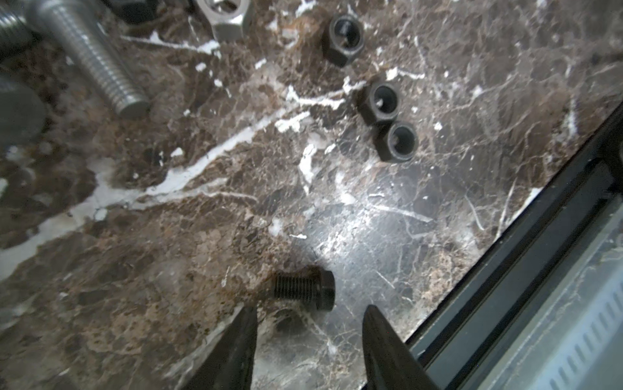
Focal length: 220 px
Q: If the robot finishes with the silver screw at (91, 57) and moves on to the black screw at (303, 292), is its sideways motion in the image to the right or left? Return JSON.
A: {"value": "right"}
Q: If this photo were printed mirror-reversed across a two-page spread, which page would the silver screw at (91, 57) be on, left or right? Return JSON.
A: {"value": "right"}
